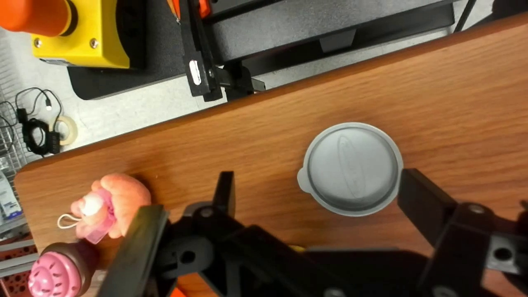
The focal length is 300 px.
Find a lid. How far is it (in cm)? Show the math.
Pixel: (351, 170)
Opposite edges: (336, 212), (370, 125)
Span in the image = sqrt((370 - 336)^2 + (212 - 125)^2) = 93 px
Physical span ≈ 6.5 cm
Depth = focal length * physical span / span in the image = 300 * 6.5 / 93 = 21.0 cm
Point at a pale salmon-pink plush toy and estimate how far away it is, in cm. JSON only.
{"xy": [129, 192], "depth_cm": 23.4}
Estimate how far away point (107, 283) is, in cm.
8.1
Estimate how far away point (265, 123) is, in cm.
22.2
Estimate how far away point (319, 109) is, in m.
0.210
